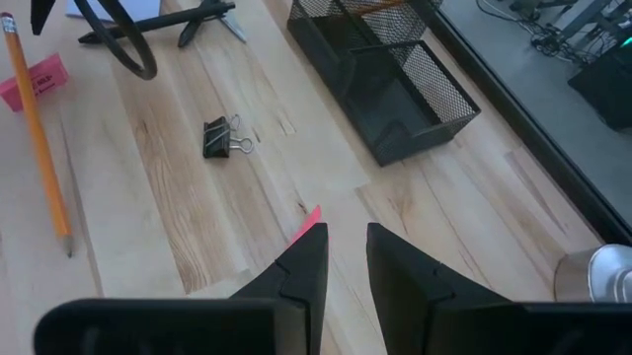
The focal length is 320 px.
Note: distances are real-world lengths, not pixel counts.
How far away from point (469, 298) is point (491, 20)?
9.568ft

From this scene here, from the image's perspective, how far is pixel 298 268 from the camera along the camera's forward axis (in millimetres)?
71

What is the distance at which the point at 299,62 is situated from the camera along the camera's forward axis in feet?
1.135

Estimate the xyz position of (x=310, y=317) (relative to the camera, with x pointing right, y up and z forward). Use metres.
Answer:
(-0.001, -0.026, 0.061)

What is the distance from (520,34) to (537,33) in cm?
16.0

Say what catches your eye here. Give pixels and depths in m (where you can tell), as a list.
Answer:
- black binder clip [219,136]: 0.262 m
- mesh organizer [385,83]

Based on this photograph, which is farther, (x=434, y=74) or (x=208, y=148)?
(x=434, y=74)

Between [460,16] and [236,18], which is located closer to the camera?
[236,18]

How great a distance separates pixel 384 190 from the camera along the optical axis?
295 mm

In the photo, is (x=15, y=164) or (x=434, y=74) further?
(x=434, y=74)

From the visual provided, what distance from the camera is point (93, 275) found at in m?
0.199

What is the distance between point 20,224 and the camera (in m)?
0.202

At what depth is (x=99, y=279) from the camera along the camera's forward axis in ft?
0.653

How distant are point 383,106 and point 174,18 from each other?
0.225 m

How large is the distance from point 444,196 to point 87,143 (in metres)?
0.310

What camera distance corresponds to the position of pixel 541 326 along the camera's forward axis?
0.036 m

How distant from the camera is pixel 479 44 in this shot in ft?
7.107

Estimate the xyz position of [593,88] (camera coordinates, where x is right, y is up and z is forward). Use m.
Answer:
(1.849, 0.607, 2.114)
